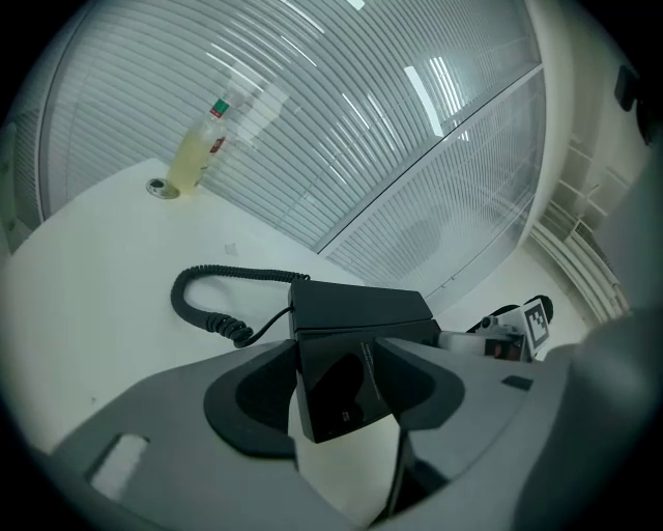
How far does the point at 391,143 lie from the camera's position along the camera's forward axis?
1.192 ft

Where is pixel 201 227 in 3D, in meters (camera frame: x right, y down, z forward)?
(-0.223, -0.064, 0.216)

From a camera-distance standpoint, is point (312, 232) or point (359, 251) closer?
point (312, 232)

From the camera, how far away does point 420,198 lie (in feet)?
1.696

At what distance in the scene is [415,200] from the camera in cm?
52.0

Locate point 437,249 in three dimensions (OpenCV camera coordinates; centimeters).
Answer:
(58.7, -8.8, 78.1)

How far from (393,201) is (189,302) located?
1.908ft

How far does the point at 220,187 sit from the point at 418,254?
86.1 cm

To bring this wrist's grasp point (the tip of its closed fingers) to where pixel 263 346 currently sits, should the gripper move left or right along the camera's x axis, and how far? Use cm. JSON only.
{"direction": "left", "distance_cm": 4.4}

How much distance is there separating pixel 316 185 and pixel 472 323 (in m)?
2.243

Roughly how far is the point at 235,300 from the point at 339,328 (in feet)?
0.541

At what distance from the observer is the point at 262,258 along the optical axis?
299 mm

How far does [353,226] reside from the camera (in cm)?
48.7

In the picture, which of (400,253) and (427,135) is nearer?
(427,135)

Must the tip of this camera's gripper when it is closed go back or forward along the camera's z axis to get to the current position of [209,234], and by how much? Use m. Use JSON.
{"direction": "forward", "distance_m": 0.113}

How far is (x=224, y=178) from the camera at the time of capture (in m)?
0.312

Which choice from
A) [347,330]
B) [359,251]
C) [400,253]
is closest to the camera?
[347,330]

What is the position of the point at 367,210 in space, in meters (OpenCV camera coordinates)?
(0.105, -0.170, 0.459)

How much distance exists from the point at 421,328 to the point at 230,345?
205 millimetres

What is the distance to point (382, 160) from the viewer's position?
0.395 meters

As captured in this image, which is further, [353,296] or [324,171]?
[324,171]

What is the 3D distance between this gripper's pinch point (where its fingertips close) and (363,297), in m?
0.036

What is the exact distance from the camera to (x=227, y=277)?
0.206 m

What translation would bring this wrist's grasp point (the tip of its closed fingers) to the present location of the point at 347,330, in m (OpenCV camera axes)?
(0.002, -0.006, -0.003)

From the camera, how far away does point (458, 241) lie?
2.584ft

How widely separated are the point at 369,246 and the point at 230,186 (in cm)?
51.6

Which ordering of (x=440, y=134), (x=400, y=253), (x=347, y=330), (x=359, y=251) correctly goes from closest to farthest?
(x=347, y=330)
(x=440, y=134)
(x=359, y=251)
(x=400, y=253)
